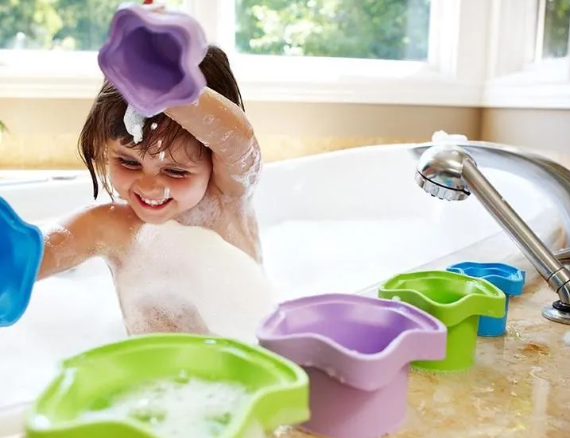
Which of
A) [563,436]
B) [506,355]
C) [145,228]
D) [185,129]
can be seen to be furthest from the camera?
[145,228]

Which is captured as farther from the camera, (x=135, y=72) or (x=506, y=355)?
(x=506, y=355)

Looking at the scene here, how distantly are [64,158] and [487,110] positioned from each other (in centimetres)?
143

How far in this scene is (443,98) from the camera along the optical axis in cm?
230

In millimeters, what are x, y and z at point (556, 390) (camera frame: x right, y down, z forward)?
(244, 155, 603)

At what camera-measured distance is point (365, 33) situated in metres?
2.40

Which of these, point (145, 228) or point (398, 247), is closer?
point (145, 228)

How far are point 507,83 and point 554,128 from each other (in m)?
0.35

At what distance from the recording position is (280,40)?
2.33 meters

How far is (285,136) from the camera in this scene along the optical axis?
2216mm

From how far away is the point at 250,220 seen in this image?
1.17 m

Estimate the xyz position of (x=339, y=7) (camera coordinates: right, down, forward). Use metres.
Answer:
(0.19, -0.74, 2.36)

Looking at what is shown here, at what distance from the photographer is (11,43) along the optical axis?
217 centimetres

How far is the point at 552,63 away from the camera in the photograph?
2069 millimetres

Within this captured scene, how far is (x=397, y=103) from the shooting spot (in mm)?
2279

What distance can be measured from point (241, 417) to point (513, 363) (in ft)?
1.33

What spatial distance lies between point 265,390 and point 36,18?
6.94ft

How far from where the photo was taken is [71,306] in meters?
1.41

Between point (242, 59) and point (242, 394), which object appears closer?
point (242, 394)

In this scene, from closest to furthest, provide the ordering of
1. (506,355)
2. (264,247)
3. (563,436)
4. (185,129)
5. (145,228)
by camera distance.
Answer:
(563,436), (506,355), (185,129), (145,228), (264,247)

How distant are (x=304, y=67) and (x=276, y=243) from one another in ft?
2.60

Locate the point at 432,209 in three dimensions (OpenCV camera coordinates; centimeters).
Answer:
(42, -3, 194)

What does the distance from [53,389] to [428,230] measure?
1.63 m
